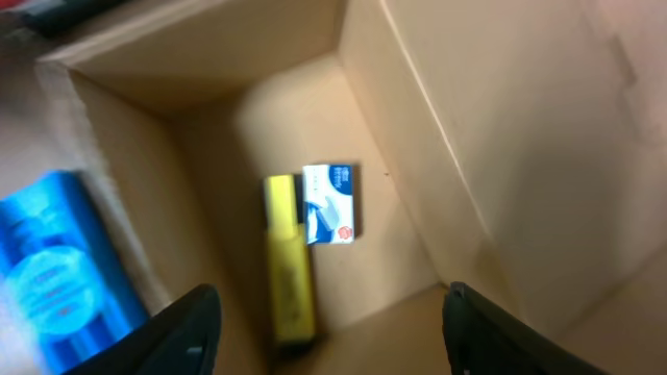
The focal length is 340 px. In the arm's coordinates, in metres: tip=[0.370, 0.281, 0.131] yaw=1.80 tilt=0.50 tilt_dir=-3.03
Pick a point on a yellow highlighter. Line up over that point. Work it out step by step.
Yellow highlighter: at (286, 232)
Where the gripper would land: (317, 249)
Gap right in the image ≈ -0.021 m
Gap up in the image ≈ 0.012 m
Image right, in the arm's axes = (cos(yaw), sin(yaw)) = (cos(1.80), sin(1.80)) = (-0.227, 0.974)
Image up, in the arm's axes = (-sin(yaw), cos(yaw)) = (-0.974, -0.227)
Move = gap right · image right + gap up · image up = -0.021 · (-0.227, 0.974) + 0.012 · (-0.974, -0.227) = (-0.007, -0.023) m
Goal = tip + move = (0.370, 0.281) + (-0.007, -0.023) = (0.363, 0.258) m
Distance to move = √((-0.007)² + (-0.023)²) = 0.024 m
Lined up before the move (within 0.02 m)? 0.024 ≥ 0.02, so no
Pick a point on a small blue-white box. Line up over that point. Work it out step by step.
Small blue-white box: at (327, 177)
Where the gripper would land: (317, 249)
Gap right in the image ≈ 0.006 m
Gap up in the image ≈ 0.049 m
Image right, in the arm's axes = (cos(yaw), sin(yaw)) = (cos(1.80), sin(1.80)) = (-0.227, 0.974)
Image up, in the arm's axes = (-sin(yaw), cos(yaw)) = (-0.974, -0.227)
Move = gap right · image right + gap up · image up = 0.006 · (-0.227, 0.974) + 0.049 · (-0.974, -0.227) = (-0.049, -0.005) m
Goal = tip + move = (0.370, 0.281) + (-0.049, -0.005) = (0.321, 0.276) m
Distance to move = √((-0.049)² + (-0.005)²) = 0.049 m
Lined up before the move (within 0.02 m)? 0.049 ≥ 0.02, so no
